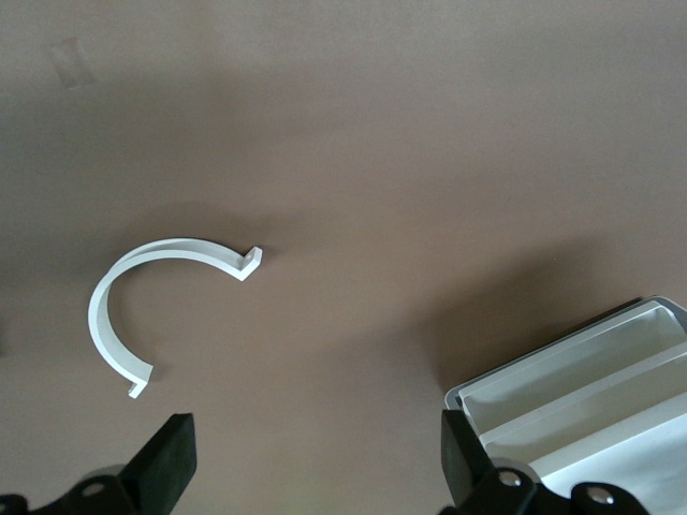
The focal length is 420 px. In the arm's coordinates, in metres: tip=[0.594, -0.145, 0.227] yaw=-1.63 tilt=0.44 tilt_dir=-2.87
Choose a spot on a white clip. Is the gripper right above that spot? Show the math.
White clip: at (100, 313)
Where the gripper would land: (294, 207)
Gap right in the image ~ -0.180 m
Gap up in the image ~ -0.081 m
Image right, in the arm's axes = (cos(yaw), sin(yaw)) = (cos(-1.63), sin(-1.63)) = (-0.059, -0.998)
Image up, in the arm's axes = (-sin(yaw), cos(yaw)) = (0.998, -0.059)
Move = gap right * image right + gap up * image up = -0.180 * (-0.059, -0.998) + (-0.081) * (0.998, -0.059) = (-0.070, 0.184) m
Goal = tip + move = (0.594, -0.145) + (-0.070, 0.184) = (0.524, 0.039) m
Length of the move = sqrt((-0.070)**2 + 0.184**2) = 0.197 m
Lined up (within 0.02 m)? 0.197 >= 0.02, so no
